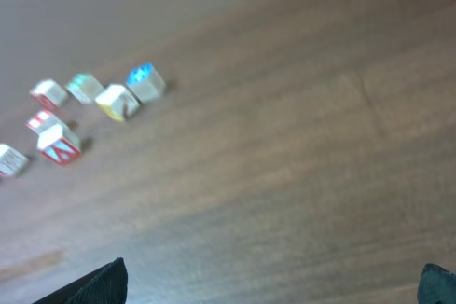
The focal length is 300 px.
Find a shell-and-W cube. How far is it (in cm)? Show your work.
Pixel: (146, 84)
Edge pixels: (134, 68), (156, 98)
Span in pixels = √((156 - 134)² + (98 - 68)²) = 37 px
True span ≈ 4.5 cm
Depth = focal length × true span / span in pixels = 300 × 4.5 / 37 = 36.5 cm
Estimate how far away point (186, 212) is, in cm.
24.3
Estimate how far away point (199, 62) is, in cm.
40.0
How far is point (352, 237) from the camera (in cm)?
18.2
